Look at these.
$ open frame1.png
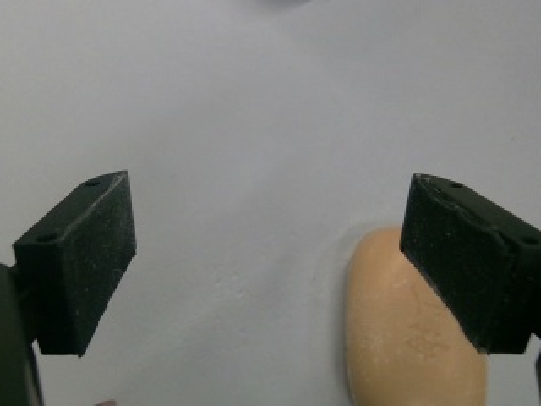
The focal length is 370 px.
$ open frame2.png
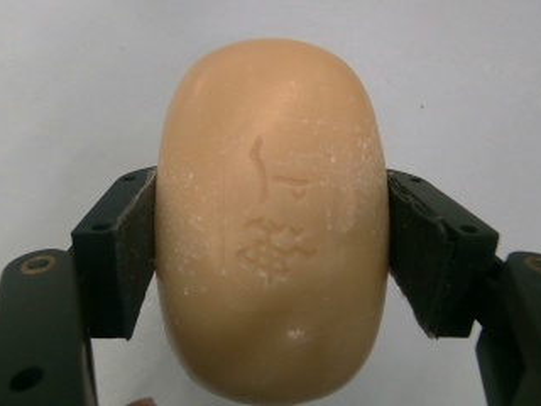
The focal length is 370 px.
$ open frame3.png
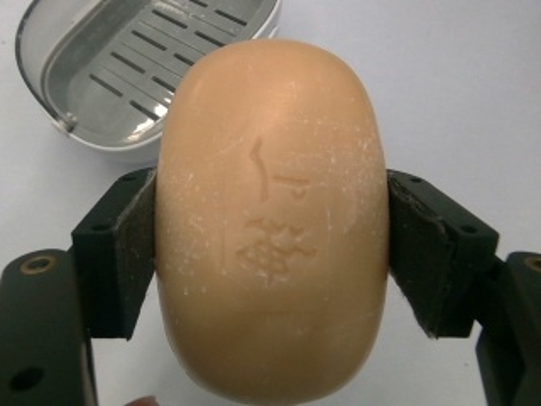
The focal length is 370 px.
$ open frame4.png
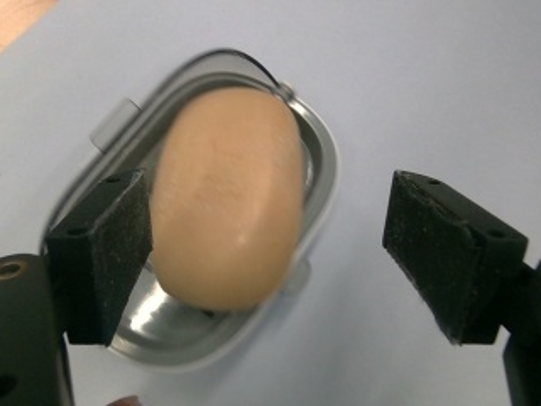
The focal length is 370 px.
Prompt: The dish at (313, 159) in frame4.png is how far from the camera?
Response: 207 mm or so.

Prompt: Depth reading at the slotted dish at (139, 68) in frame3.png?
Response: 180 mm.

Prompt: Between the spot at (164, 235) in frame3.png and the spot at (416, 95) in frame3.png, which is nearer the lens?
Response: The spot at (164, 235) in frame3.png is closer.

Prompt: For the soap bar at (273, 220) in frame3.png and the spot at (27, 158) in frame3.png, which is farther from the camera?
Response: I'd go with the spot at (27, 158) in frame3.png.

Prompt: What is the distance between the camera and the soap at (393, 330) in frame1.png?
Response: That's 157 mm.

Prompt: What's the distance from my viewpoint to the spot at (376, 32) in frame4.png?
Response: 231 mm.

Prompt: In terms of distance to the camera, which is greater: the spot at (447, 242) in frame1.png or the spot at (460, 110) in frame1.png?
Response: The more distant is the spot at (460, 110) in frame1.png.

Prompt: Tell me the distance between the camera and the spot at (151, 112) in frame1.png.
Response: About 222 mm from the camera.

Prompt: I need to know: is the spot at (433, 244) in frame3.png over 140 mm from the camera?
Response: No.

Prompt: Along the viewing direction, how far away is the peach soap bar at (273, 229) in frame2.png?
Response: Roughly 78 mm.

